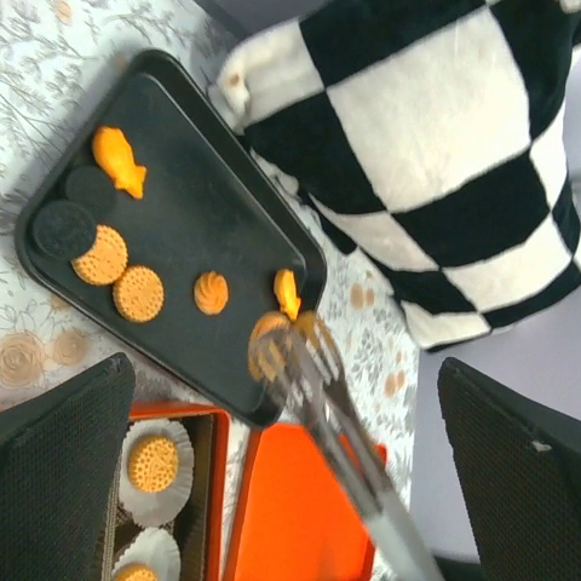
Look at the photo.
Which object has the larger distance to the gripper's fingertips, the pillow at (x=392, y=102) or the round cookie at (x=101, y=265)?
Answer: pillow
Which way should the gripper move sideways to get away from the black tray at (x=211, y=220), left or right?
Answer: right
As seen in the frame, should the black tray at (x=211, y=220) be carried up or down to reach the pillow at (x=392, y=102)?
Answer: up
